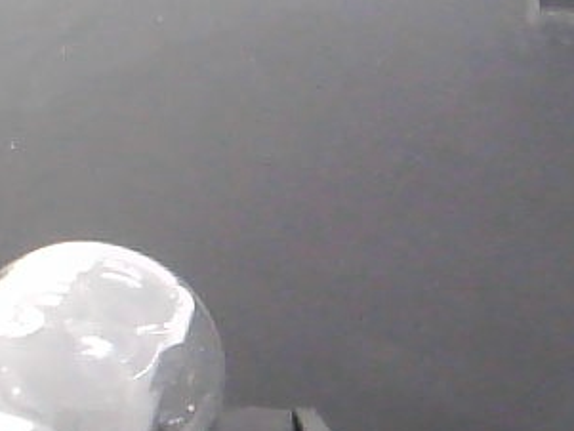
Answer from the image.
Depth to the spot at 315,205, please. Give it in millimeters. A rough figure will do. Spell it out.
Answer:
five hundred eighty-four millimetres
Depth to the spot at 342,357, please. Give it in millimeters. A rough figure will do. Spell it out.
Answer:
five hundred two millimetres
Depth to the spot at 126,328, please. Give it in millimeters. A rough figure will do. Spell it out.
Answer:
one hundred forty-seven millimetres
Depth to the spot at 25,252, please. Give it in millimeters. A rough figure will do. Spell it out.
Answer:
six hundred thirty-six millimetres
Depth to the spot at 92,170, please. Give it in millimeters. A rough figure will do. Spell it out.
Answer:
six hundred eighty-two millimetres
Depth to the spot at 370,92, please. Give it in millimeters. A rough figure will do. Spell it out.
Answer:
six hundred forty-one millimetres
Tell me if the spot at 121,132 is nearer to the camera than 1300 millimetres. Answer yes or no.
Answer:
yes
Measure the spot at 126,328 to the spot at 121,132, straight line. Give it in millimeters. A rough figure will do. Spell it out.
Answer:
five hundred sixty-eight millimetres
